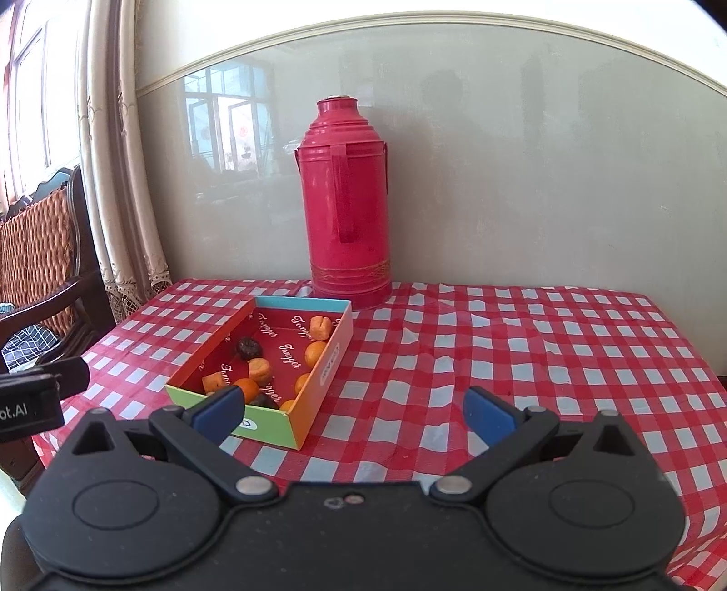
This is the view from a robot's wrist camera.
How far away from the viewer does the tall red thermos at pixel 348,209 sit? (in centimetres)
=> Close to 51.5 centimetres.
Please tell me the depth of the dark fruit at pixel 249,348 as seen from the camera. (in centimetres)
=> Roughly 47.5 centimetres from the viewpoint.
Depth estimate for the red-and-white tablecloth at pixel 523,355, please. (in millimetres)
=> 445 millimetres from the camera.
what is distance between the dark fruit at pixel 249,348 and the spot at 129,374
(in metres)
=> I get 0.224 metres.
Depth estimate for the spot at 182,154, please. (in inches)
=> The camera is 28.2 inches from the spot at 182,154.
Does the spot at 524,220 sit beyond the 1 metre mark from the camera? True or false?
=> false
